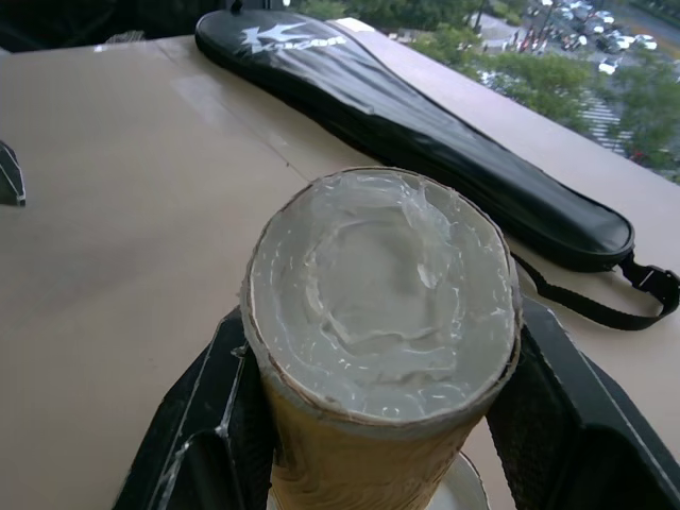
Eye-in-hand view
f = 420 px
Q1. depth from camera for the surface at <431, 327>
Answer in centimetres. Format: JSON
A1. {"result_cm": 6.7}

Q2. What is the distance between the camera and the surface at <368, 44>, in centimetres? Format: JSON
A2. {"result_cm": 66.4}

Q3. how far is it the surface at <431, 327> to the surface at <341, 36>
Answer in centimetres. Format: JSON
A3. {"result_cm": 64.6}

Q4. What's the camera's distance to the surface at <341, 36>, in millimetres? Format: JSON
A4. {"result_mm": 617}

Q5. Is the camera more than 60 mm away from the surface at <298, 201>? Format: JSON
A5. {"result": true}

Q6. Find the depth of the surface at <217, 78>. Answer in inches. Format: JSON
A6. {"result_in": 21.3}

